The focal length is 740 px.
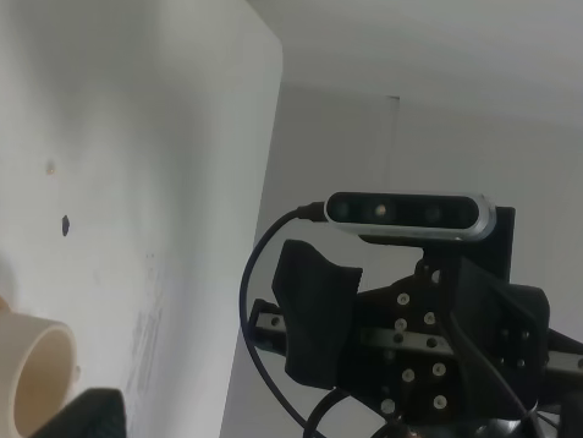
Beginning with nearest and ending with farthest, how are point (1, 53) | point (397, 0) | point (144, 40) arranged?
point (1, 53), point (144, 40), point (397, 0)

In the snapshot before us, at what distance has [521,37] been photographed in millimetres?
736

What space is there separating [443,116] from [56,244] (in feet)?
2.197

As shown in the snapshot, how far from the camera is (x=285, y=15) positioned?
30.01 inches

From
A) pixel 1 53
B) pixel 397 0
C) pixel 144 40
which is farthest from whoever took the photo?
pixel 397 0

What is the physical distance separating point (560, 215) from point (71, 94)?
2.378 feet

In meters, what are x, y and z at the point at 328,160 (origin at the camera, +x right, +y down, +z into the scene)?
(0.047, -0.075, 0.959)

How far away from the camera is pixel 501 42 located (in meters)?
0.751

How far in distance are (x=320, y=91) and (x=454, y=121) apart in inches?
6.95

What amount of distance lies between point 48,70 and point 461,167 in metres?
0.688

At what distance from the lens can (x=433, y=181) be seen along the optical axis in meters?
0.954

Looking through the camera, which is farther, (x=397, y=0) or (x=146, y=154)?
(x=397, y=0)

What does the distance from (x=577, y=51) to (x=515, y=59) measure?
0.063 m

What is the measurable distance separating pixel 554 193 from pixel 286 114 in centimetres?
35.8

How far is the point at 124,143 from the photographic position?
44.0cm

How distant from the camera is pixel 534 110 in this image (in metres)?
0.920

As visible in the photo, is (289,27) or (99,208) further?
(289,27)

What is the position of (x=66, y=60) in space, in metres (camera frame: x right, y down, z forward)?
(-0.107, -0.076, 0.363)

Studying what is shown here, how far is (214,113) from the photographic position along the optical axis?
592 millimetres

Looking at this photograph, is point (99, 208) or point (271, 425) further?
point (271, 425)

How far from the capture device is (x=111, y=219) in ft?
1.435

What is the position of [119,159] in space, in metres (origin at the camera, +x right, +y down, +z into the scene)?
(-0.099, -0.034, 0.435)

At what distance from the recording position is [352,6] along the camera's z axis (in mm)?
731
